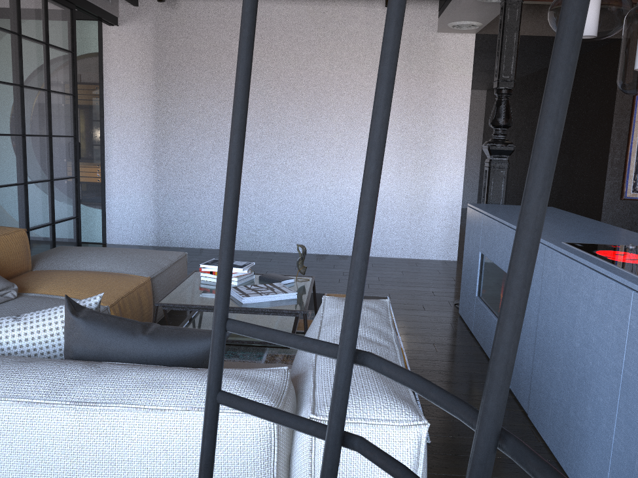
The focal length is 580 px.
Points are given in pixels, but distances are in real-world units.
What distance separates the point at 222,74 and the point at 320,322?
4830 millimetres

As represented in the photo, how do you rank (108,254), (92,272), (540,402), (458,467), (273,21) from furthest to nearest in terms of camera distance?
(273,21) > (108,254) > (92,272) > (540,402) > (458,467)

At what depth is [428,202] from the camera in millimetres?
6341

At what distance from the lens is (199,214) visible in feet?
21.3

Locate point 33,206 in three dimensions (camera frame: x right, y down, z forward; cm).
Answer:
(-232, -26, 471)

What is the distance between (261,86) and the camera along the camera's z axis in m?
6.22

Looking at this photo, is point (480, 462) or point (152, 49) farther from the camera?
point (152, 49)

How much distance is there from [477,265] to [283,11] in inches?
146

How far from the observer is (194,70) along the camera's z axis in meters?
6.23

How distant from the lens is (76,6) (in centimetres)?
533

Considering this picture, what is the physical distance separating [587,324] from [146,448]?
159cm

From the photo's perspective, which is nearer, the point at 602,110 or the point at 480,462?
the point at 480,462

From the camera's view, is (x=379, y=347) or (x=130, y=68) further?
(x=130, y=68)

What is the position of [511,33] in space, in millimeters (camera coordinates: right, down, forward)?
(1392, -1486, 4196)

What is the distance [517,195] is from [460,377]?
268 inches

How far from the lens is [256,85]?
245 inches

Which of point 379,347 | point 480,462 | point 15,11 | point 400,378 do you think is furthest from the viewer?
point 15,11

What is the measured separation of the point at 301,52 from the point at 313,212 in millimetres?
1713

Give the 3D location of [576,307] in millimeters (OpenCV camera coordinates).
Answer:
(979, 259, 2209)

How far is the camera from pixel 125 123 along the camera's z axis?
20.8 ft

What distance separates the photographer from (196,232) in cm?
651

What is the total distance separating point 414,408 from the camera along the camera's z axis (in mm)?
1307

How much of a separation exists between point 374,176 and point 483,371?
3.11 metres
